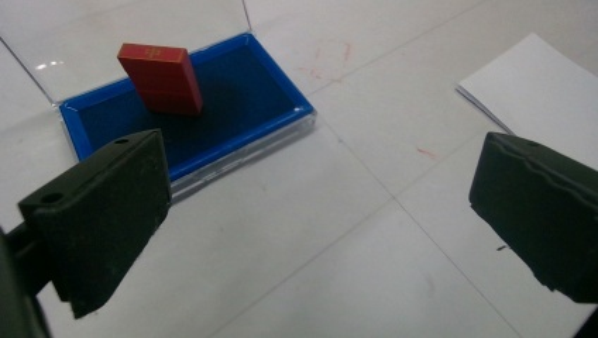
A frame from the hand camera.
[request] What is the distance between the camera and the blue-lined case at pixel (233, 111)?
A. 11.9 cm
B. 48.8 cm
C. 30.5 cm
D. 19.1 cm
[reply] D. 19.1 cm
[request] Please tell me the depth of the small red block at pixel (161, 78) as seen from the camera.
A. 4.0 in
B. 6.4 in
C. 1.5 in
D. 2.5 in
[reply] B. 6.4 in
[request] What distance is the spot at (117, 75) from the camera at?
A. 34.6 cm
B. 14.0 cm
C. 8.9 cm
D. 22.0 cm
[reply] D. 22.0 cm
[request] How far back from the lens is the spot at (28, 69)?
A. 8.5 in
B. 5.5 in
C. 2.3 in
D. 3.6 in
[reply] A. 8.5 in
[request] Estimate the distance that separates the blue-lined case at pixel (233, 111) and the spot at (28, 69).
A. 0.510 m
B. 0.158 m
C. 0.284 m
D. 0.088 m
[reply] B. 0.158 m
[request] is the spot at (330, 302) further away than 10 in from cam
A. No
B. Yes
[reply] A. No
